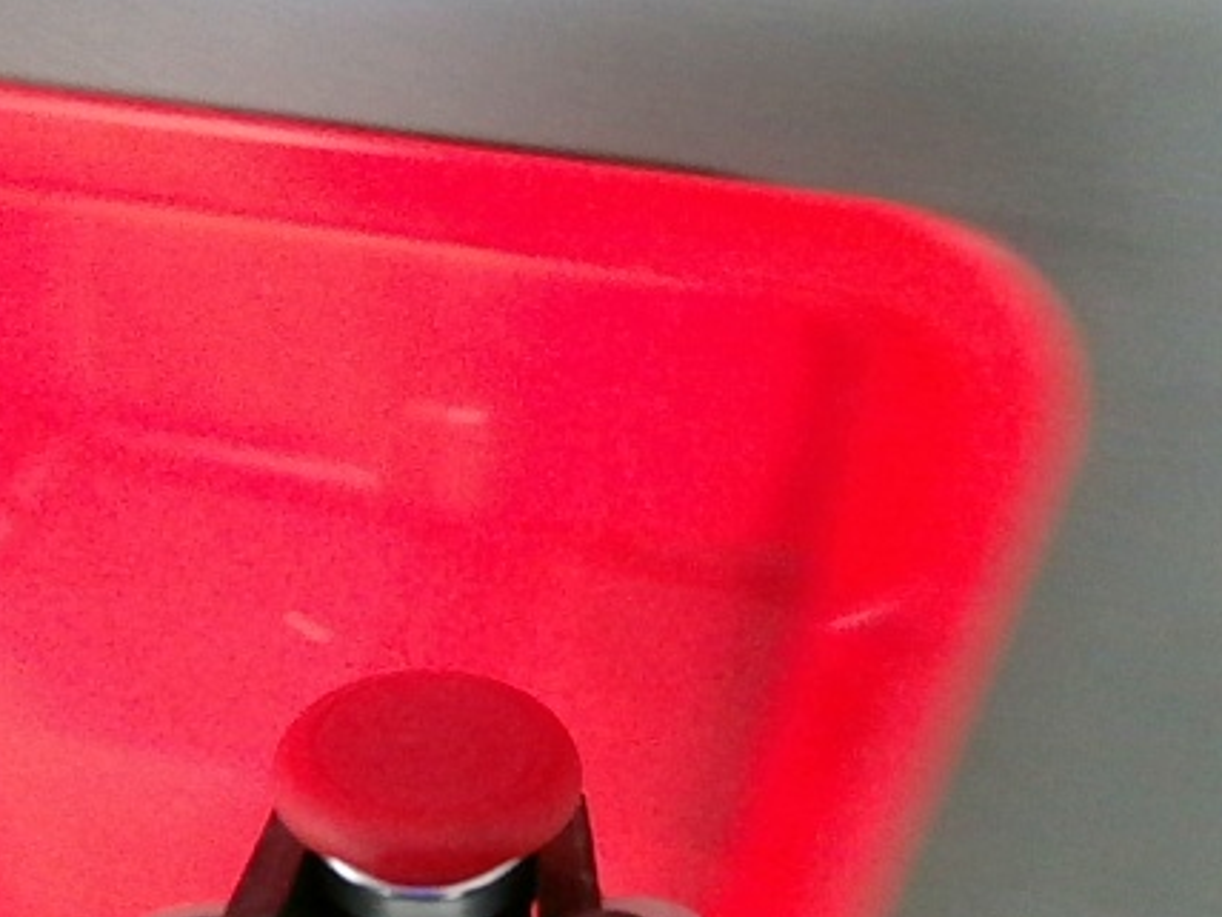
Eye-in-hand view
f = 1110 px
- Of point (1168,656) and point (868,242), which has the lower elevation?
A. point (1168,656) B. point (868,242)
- A.
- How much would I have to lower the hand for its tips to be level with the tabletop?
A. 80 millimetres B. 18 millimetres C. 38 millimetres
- A.
